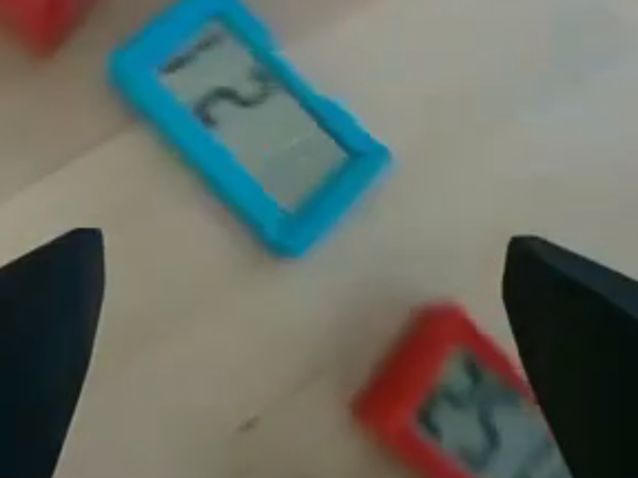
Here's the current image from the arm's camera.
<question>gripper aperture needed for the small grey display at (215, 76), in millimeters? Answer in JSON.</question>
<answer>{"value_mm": 19}</answer>
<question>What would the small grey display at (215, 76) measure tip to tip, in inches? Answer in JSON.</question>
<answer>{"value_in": 1.8}</answer>
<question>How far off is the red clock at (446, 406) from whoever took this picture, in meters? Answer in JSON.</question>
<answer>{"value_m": 0.164}</answer>
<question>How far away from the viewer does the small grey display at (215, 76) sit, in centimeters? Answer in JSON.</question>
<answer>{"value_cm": 16.9}</answer>
